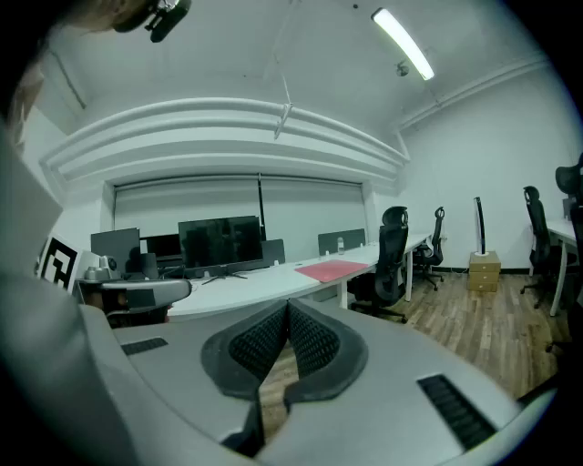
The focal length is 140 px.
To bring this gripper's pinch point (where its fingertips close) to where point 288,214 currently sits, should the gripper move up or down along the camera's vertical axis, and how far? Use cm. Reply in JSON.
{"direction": "up", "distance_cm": 24.0}

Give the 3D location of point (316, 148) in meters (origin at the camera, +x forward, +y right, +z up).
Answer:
(1.554, 0.332, 1.005)

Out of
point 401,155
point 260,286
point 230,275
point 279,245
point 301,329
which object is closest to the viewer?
point 301,329

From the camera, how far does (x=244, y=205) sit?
4.884 feet

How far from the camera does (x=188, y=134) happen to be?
1.012 metres

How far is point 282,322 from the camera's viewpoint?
91 millimetres

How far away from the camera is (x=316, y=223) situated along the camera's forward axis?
181.5 cm

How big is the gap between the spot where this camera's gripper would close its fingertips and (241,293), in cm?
71.6

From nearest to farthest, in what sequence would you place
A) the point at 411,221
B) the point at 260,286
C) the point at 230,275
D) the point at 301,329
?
the point at 301,329, the point at 260,286, the point at 230,275, the point at 411,221

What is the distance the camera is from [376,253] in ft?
4.083

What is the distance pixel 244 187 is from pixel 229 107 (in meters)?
0.833

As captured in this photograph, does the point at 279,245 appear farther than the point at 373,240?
No

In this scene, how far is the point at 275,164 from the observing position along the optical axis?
1.453m

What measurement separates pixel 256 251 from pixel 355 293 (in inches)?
37.94

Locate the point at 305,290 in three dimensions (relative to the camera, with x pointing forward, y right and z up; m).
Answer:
(0.736, 0.089, -0.346)

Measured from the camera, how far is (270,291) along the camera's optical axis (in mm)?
700

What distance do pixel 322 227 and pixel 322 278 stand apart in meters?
1.103

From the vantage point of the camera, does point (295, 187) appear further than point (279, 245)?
Yes

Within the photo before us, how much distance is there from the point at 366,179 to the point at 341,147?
2.494 ft

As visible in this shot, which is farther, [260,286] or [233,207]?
[233,207]

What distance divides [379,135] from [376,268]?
285.8cm

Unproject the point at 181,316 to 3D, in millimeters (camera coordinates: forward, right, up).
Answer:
(481, -504, -405)

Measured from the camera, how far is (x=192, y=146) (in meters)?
1.081

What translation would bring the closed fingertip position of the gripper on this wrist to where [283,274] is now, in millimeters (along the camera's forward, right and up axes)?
(891, -38, -282)

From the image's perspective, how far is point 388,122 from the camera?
83.28 inches

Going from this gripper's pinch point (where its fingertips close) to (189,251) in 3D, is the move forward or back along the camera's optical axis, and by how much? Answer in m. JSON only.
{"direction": "forward", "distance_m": 0.762}

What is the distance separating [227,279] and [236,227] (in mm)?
406
